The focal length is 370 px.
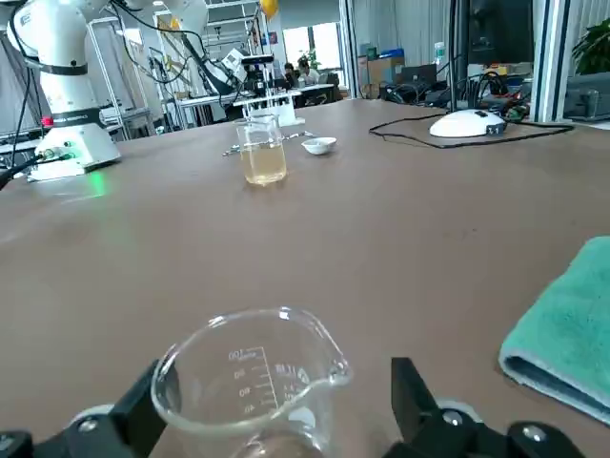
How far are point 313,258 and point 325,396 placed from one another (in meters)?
0.160

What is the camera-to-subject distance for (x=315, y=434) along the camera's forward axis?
6.48 inches

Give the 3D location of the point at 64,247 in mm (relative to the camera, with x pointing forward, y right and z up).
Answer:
(463, -306, -21)

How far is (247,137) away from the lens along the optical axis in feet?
1.889

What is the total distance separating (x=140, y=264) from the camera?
0.379m

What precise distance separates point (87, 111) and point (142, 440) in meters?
1.049

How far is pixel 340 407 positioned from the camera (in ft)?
0.606

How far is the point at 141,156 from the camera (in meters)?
1.091

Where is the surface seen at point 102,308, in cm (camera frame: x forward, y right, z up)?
(30.9, -17.2, -6.6)

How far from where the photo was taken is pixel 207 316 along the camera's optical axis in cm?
27.7

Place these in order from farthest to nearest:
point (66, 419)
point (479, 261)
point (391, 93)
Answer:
point (391, 93), point (479, 261), point (66, 419)

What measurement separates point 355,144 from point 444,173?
302mm

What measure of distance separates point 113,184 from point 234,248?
1.751ft

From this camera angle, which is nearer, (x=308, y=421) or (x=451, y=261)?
(x=308, y=421)

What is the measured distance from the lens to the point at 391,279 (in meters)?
0.287

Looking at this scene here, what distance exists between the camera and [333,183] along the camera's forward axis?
547 millimetres

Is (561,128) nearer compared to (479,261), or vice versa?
(479,261)

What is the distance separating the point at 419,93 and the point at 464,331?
1.252 m

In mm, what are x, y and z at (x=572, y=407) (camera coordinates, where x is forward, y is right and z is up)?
(165, 120, -80)

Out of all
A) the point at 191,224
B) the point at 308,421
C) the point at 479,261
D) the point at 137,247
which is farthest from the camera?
the point at 191,224

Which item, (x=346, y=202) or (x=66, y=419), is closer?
(x=66, y=419)

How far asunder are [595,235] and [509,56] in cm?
114.7

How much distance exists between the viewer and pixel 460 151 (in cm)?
60.9
